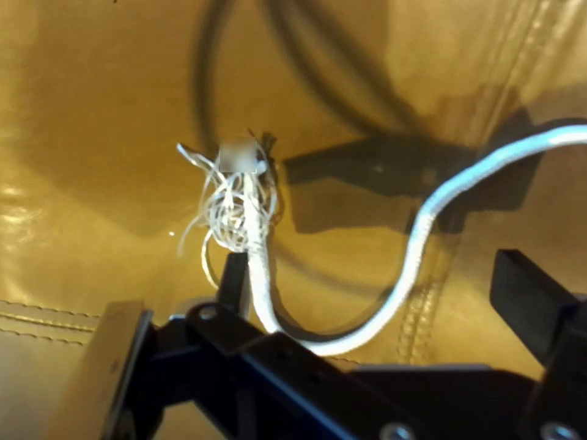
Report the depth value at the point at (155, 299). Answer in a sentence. Along the camera's viewing axis, the point at (155, 299) is 204 mm out.
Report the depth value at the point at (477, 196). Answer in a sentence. Along the camera's viewing axis, the point at (477, 196) is 170 mm out.
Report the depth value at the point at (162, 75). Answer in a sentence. Along the camera's viewing axis, the point at (162, 75) is 164 mm out.
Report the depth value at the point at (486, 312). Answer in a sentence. Along the camera's viewing axis, the point at (486, 312) is 193 mm out.
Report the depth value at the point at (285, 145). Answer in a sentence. Along the camera's viewing axis, the point at (285, 145) is 173 mm out.
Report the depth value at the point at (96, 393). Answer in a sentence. Along the camera's viewing axis, the point at (96, 393) is 85 mm out.
